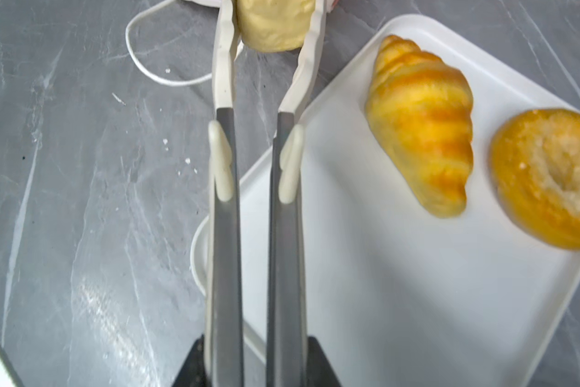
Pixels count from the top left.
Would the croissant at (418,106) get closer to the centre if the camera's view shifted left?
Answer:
no
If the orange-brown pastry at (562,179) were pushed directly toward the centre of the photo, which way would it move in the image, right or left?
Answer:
left
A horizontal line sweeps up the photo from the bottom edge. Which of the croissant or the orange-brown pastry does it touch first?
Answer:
the orange-brown pastry
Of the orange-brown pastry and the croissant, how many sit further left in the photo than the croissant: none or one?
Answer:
none
